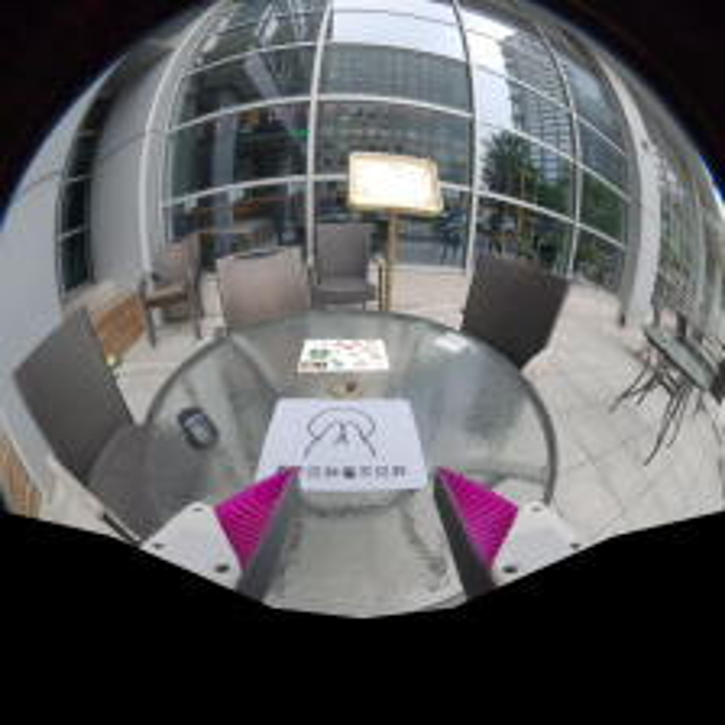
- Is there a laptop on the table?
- No, there isn't.
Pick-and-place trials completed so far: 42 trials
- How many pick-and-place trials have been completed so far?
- 42 trials
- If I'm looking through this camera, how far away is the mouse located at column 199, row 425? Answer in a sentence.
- It's roughly 0.44 m from the lens.
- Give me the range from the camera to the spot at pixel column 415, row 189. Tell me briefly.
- About 1.11 m from the camera.
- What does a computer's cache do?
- It keeps recently or often used data close at hand so the computer can get to it faster.
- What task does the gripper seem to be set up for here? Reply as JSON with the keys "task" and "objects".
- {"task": "probably moving the computer mouse onto the mouse pad", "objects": ["computer mouse", "mouse pad"]}
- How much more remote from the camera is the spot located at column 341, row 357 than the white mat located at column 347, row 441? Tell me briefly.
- 0.24 m behind.
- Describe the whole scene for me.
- A gripper with magenta ridged fingers is held over a glass table on a tiled patio, with woven chairs around it. On the table are a dark computer mouse, a white pad with a line drawing and writing, and a card with colourful pictures. Behind it are a gold-framed sign on a stand and a curved glass building front reflecting other buildings and trees.
